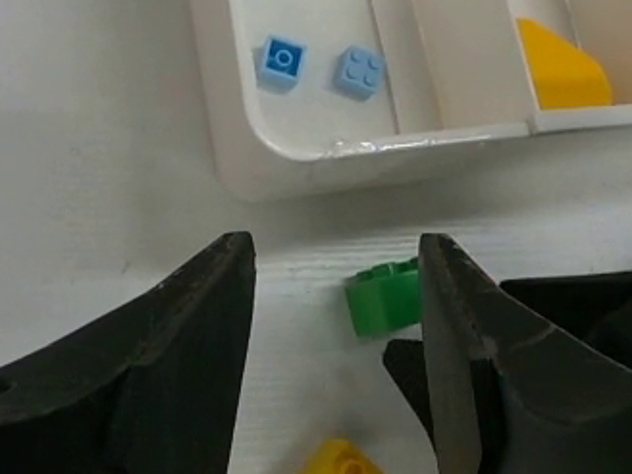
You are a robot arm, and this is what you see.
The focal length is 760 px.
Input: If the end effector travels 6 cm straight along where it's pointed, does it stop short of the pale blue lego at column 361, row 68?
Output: Yes.
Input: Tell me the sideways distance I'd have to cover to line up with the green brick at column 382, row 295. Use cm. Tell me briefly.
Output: It's 0.8 cm to the right.
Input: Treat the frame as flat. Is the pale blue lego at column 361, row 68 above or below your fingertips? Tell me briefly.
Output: In the frame, the pale blue lego at column 361, row 68 is above the fingertips.
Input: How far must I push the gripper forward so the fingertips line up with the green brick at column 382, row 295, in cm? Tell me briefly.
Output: The green brick at column 382, row 295: 5.1 cm.
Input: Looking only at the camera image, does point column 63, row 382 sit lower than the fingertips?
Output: Yes.
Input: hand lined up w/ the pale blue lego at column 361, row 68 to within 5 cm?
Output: No.
